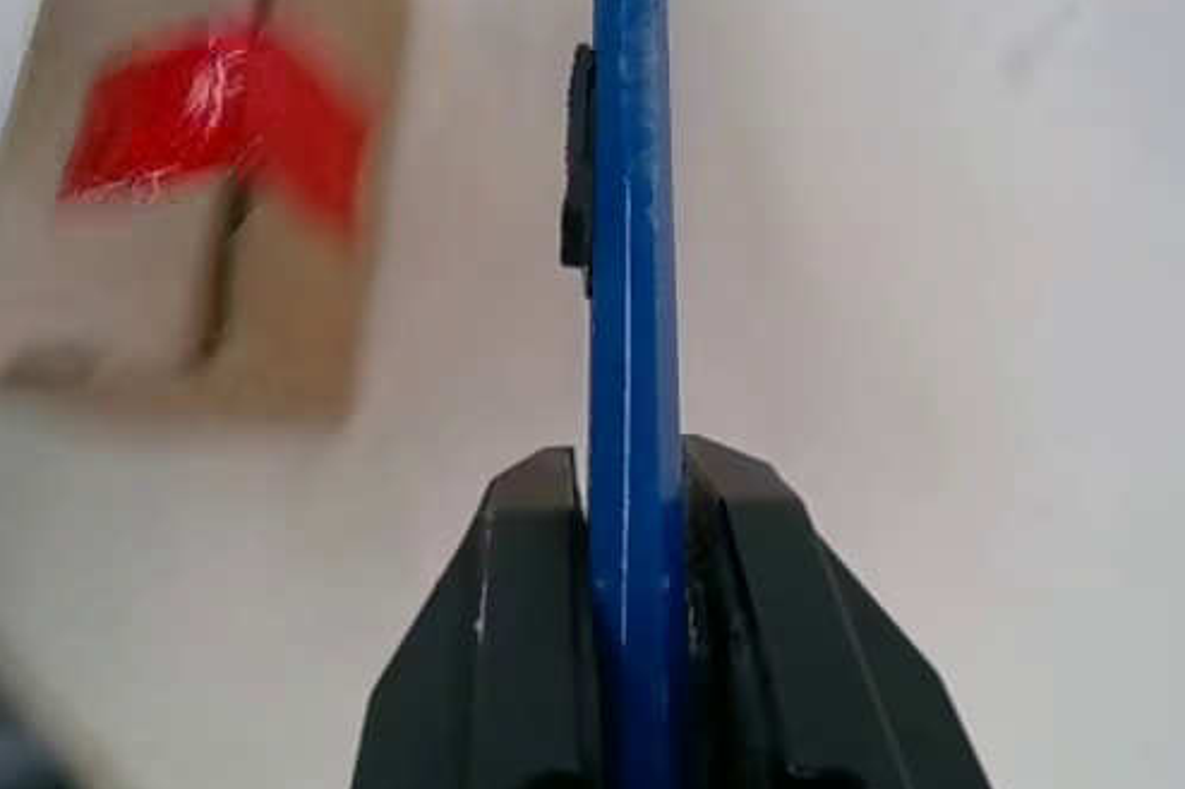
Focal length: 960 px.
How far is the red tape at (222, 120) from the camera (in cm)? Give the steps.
True size ~ 7.4 cm
Endpoints: (88, 107), (367, 136)
Size in pixels = sqrt((367 - 88)**2 + (136 - 107)**2) = 281 px
Distance from the camera = focal length * true size / size in pixels = 960 * 7.4 / 281 = 25.3 cm
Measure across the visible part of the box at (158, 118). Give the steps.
True size ~ 10.5 cm
Endpoints: (16, 98), (384, 151)
Size in pixels = sqrt((384 - 16)**2 + (151 - 98)**2) = 372 px
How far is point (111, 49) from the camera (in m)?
0.261
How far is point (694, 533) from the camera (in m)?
0.080
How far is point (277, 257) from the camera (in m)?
0.236
